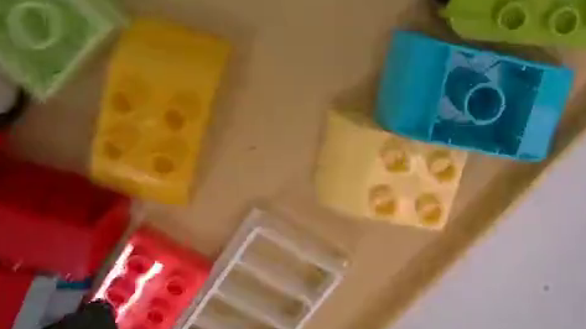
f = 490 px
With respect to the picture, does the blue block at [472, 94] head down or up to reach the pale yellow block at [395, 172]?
Down
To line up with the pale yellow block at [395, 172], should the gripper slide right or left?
Right
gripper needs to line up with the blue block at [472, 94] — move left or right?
Right
